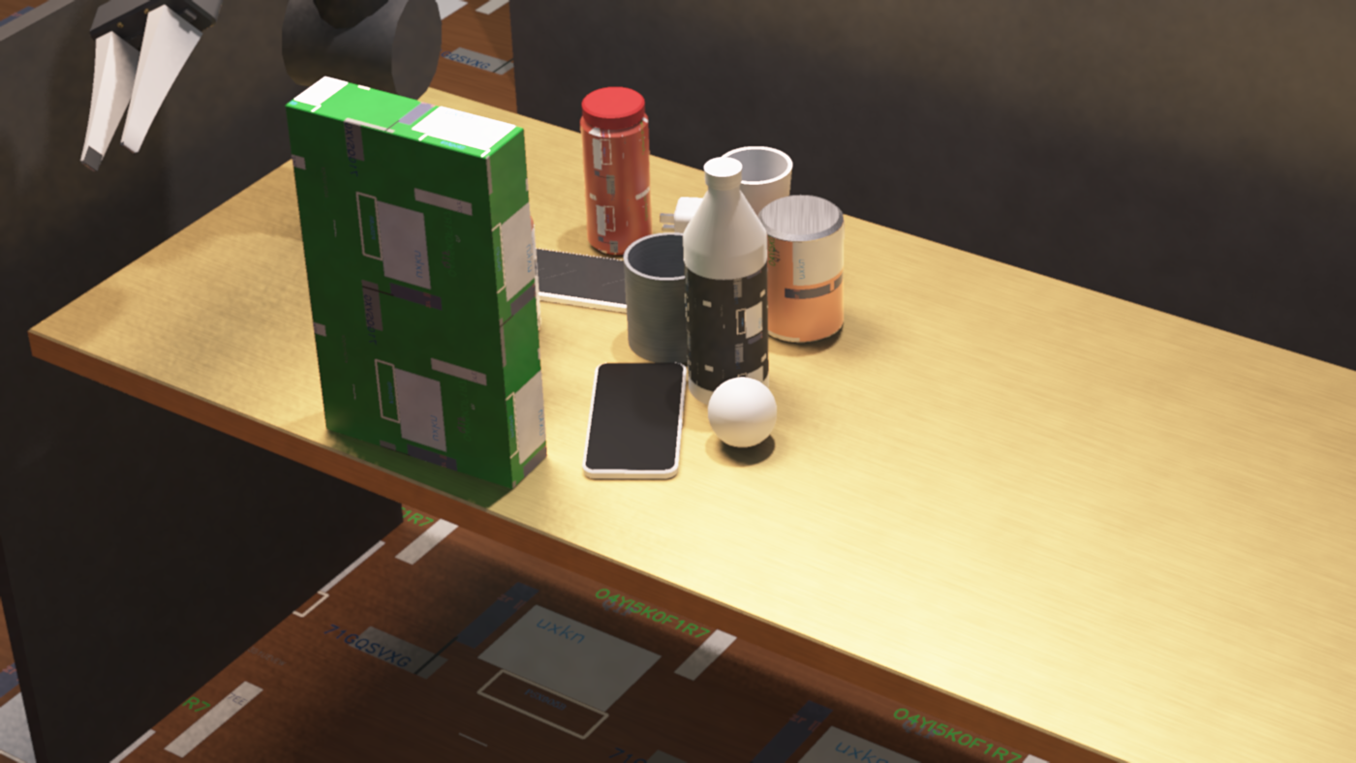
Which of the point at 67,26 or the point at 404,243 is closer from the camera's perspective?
the point at 404,243

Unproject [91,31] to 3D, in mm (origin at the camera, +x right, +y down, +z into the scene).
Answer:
(-472, -282, 2240)

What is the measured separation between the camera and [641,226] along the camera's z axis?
252.8 cm

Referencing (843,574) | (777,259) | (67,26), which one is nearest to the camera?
(843,574)

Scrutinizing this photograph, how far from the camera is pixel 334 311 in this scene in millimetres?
2245

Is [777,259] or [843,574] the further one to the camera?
[777,259]

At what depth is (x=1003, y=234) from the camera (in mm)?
2732

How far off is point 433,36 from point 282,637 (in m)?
0.819

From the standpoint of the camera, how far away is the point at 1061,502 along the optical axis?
2.209m

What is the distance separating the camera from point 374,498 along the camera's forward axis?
3158 mm

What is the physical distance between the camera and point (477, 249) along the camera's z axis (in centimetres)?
212.7

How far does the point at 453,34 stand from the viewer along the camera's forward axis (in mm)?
4249

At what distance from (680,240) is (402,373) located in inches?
11.85

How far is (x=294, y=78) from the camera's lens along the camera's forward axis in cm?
252.7

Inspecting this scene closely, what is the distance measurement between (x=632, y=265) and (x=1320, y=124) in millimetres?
626

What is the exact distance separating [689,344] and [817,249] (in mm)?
139

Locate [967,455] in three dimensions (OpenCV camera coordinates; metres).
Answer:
(0.236, 0.060, 2.265)
